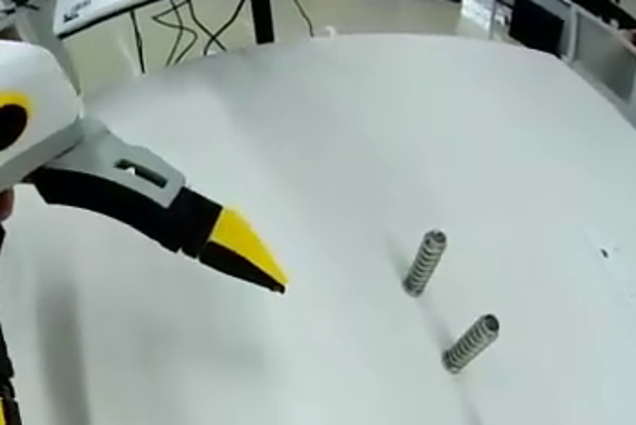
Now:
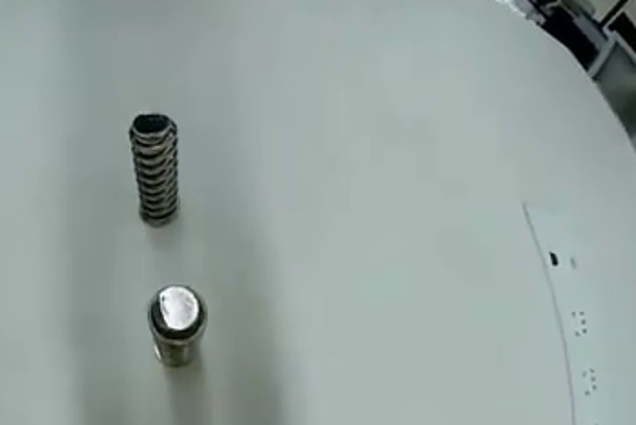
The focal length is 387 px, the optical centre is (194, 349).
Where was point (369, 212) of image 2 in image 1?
[504, 266]
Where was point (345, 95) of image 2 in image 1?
[462, 190]
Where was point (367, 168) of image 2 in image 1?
[493, 238]
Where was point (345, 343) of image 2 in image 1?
[520, 344]
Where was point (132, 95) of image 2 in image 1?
[353, 215]
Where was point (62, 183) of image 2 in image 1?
[344, 280]
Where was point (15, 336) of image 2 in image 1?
[357, 381]
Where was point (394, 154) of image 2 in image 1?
[501, 223]
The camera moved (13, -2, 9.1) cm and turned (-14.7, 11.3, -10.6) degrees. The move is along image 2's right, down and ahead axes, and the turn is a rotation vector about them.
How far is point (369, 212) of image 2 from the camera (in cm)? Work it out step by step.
In image 1: (504, 266)
Lens distortion: too large to triangulate
Estimated depth ≈ 16.8 cm
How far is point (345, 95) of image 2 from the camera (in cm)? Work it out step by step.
In image 1: (462, 190)
Lens distortion: too large to triangulate
Estimated depth ≈ 18.3 cm
